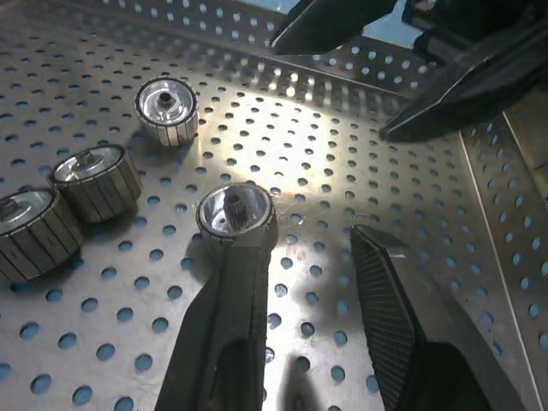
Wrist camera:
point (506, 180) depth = 21.0 cm
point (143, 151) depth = 19.5 cm
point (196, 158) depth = 19.9 cm
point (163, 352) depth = 12.7 cm
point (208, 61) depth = 27.0 cm
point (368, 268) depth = 8.4 cm
